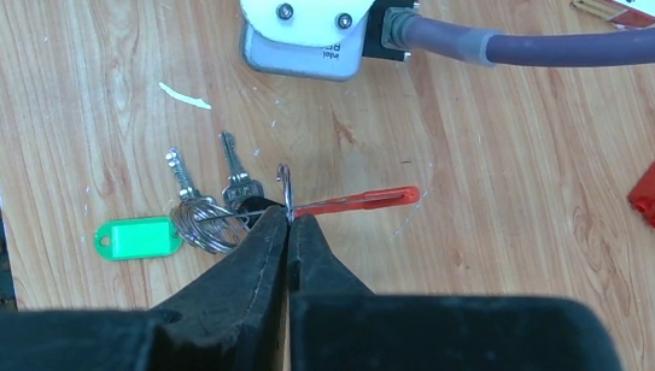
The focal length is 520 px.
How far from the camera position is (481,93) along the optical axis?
0.36 meters

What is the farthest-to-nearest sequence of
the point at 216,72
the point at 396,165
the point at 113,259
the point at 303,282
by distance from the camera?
the point at 396,165
the point at 216,72
the point at 113,259
the point at 303,282

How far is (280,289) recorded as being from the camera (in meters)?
0.10

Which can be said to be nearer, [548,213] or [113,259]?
[113,259]

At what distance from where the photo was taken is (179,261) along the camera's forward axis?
0.988ft

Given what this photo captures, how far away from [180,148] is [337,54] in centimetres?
16.2

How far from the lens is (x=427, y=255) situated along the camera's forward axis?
33.8 centimetres

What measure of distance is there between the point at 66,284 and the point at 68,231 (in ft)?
0.10

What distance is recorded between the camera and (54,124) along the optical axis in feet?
0.95

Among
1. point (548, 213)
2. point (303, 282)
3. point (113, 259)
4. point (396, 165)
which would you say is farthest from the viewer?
point (548, 213)

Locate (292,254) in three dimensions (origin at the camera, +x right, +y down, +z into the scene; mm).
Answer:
(-7, 14, 107)

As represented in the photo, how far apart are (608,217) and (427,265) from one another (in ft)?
0.47

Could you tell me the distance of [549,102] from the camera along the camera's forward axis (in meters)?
0.37

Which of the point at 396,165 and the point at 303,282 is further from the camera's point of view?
the point at 396,165

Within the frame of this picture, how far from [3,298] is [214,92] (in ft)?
0.55

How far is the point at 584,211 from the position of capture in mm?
369

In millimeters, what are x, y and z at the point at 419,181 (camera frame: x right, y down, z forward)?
(60, -3, 341)

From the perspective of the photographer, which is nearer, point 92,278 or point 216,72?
point 92,278

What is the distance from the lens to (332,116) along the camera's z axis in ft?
1.08

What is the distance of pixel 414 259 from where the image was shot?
33.6cm

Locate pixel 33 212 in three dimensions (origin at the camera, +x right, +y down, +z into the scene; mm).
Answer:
(-165, 15, 284)

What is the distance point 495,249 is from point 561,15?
181 millimetres

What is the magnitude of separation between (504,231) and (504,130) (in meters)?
0.07
